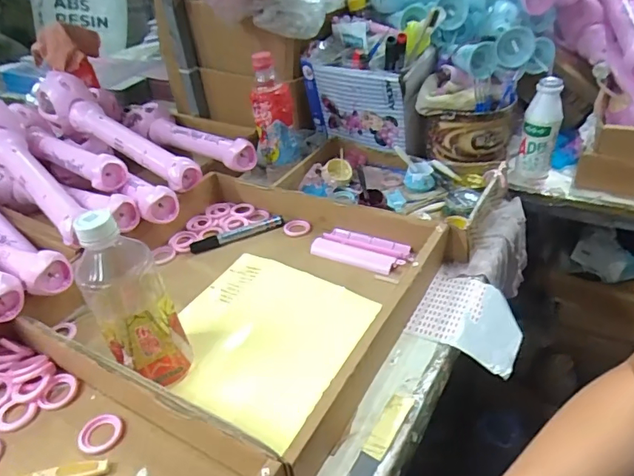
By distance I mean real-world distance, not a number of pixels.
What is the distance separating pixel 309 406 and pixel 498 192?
38.8 cm

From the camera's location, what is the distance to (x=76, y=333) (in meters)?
0.547

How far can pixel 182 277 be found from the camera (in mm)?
615

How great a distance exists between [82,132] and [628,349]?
0.975 meters

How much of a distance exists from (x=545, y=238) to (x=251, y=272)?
606mm

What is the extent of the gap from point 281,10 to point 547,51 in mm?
409

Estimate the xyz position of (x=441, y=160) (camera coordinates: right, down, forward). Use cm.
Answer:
(19.2, -11.9, 73.7)

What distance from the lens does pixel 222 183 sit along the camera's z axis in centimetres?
73.5

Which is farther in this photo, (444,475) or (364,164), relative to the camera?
(444,475)

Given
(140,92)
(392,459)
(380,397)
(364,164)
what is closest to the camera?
(392,459)

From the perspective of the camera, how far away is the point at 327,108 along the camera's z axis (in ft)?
2.594

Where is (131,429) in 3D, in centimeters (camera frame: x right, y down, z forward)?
(-16.8, 17.4, 43.6)

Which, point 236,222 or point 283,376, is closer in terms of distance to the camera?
point 283,376

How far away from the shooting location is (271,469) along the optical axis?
0.343 meters

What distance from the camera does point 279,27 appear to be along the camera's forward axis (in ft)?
2.378

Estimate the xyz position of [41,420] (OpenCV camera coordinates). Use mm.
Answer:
(-261, 173, 454)

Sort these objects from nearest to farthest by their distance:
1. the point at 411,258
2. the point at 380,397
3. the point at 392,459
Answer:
the point at 392,459, the point at 380,397, the point at 411,258

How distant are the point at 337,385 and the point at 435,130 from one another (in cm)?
47.9

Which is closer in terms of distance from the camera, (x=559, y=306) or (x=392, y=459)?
(x=392, y=459)

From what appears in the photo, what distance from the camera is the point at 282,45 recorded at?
2.377 feet

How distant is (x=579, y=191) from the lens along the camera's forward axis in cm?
70.2

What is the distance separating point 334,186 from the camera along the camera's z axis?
2.409 feet

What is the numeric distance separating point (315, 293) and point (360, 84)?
0.346m
